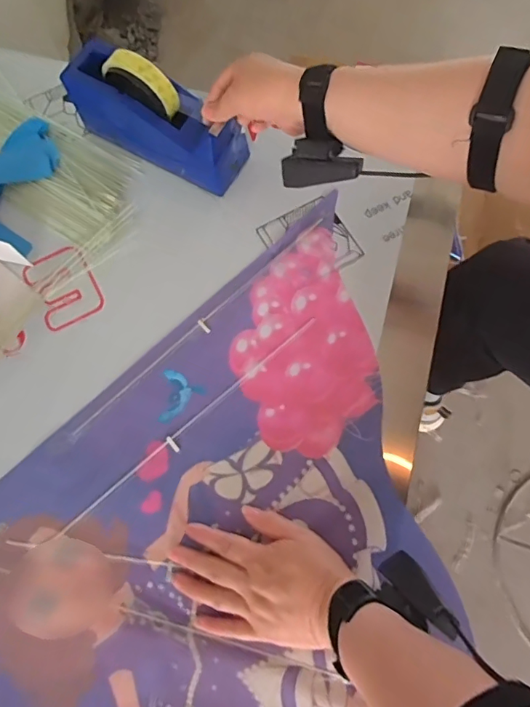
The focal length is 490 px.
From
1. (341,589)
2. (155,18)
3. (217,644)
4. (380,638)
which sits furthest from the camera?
(155,18)

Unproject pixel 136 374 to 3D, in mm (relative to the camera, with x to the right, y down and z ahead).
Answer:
(-137, 20, 532)

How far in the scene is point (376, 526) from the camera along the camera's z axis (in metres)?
0.486

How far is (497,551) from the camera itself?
900 millimetres

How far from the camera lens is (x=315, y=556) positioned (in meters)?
0.456

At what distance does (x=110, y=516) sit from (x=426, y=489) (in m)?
0.621

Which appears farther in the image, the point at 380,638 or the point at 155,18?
the point at 155,18

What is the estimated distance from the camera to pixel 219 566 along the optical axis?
0.467 m

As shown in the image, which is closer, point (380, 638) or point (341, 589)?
point (380, 638)

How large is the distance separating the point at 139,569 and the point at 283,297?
0.305 m

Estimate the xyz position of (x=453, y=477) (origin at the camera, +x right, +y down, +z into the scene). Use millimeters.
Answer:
(345, 220, 921)

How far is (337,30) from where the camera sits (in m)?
1.164

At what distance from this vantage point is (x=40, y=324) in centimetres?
54.6

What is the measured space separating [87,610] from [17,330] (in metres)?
0.289

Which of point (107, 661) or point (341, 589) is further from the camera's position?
point (107, 661)

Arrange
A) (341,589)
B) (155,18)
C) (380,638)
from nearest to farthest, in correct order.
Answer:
(380,638)
(341,589)
(155,18)

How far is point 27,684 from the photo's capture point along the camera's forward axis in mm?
472

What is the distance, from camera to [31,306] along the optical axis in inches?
21.69

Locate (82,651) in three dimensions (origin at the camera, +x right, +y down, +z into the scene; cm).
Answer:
(-16.3, 26.3, 47.5)

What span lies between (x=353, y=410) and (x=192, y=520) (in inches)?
7.57

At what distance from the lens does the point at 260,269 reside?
550 mm

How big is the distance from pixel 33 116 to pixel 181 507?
0.504m

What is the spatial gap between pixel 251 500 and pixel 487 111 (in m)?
0.393
